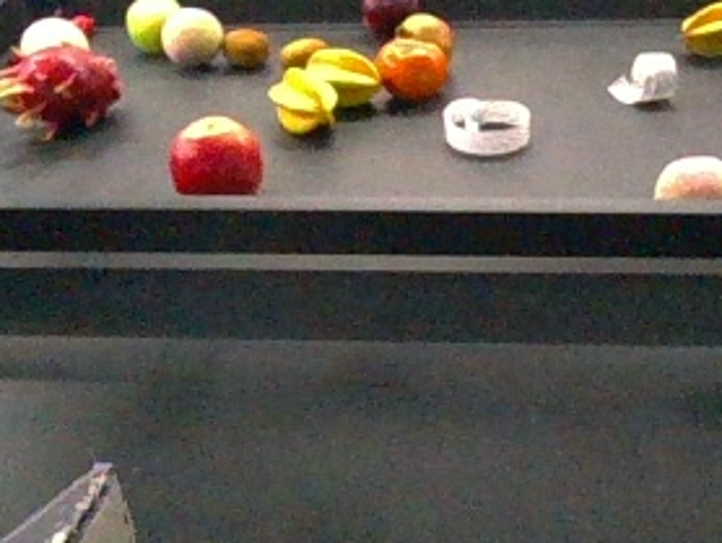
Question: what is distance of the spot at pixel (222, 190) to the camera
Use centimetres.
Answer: 106.8 centimetres.

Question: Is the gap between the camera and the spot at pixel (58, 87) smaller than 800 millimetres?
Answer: No.

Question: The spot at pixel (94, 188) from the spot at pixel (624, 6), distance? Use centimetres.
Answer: 83.2 centimetres.

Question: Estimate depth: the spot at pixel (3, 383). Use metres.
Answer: 0.847 metres.

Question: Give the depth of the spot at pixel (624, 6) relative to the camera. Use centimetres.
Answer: 150.9 centimetres.

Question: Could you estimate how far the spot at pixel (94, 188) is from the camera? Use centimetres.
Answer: 113.2 centimetres.

